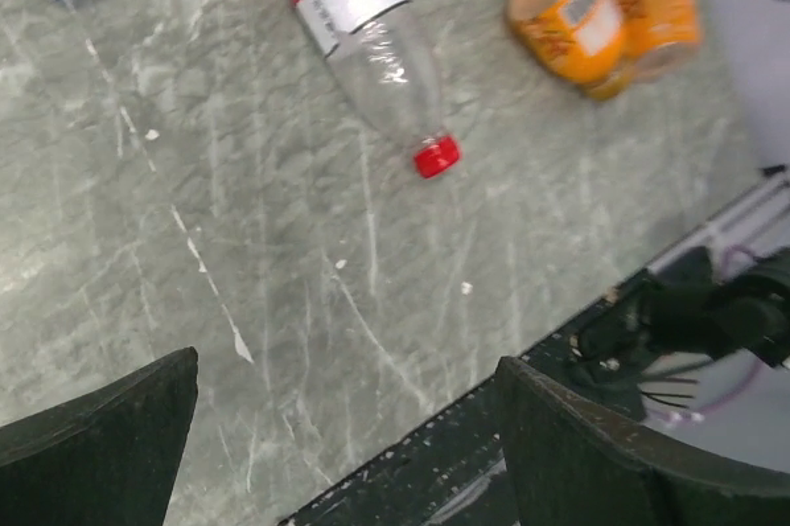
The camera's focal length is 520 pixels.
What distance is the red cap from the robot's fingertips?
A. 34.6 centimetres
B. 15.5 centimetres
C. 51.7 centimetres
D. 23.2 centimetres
D

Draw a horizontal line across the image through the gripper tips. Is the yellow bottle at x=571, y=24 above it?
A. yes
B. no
A

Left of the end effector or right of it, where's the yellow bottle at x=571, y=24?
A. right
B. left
A

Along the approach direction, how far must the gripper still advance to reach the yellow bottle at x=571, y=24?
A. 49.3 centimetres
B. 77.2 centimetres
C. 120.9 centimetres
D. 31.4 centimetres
D

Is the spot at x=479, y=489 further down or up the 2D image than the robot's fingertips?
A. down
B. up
A

